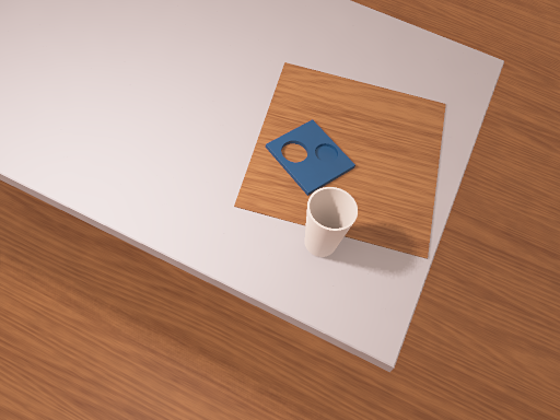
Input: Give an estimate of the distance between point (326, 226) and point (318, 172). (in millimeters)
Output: about 106 mm
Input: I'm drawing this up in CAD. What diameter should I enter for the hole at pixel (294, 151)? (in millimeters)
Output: about 46 mm
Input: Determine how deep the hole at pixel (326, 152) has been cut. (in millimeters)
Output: about 7 mm
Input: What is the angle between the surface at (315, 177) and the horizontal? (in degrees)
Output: about 0 deg
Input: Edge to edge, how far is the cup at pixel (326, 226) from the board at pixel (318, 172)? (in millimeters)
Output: about 61 mm
